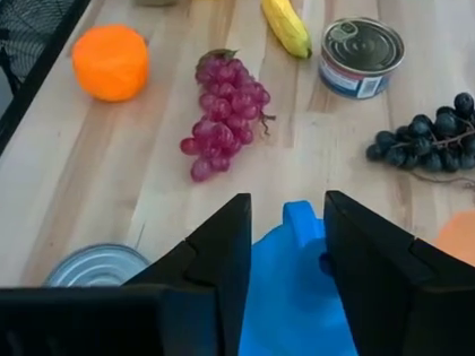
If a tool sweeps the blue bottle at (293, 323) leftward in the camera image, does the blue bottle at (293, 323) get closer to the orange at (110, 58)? Yes.
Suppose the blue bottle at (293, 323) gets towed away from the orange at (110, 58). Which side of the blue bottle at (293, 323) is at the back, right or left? Left.
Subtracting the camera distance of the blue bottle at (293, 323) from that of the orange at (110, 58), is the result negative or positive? Positive.
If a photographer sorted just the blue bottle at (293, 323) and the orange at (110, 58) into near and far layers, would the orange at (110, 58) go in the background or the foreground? The background.
